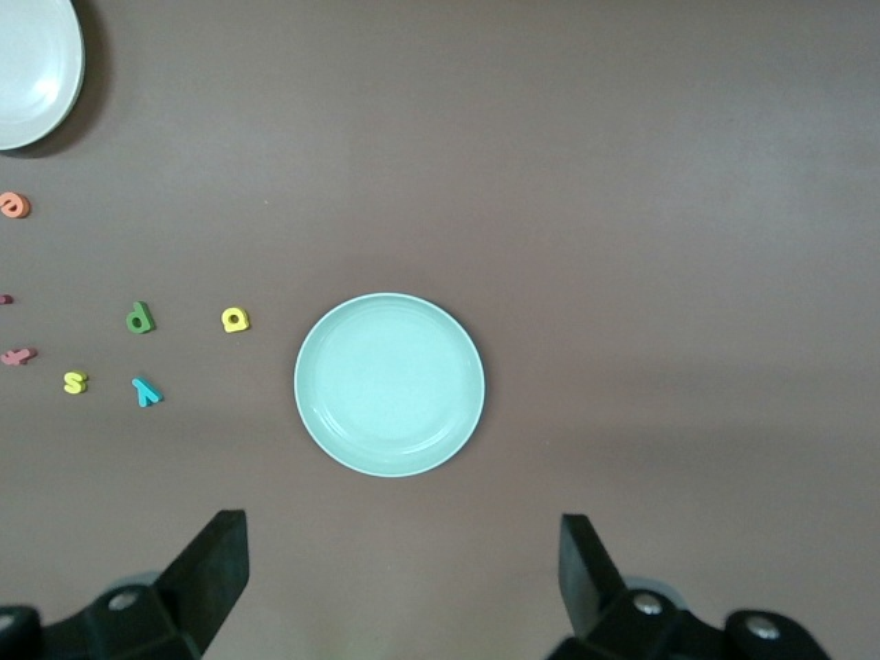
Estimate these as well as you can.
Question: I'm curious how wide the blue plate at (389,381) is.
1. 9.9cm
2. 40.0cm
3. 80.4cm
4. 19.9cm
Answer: 4.

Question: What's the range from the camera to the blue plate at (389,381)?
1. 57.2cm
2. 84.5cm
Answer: 1.

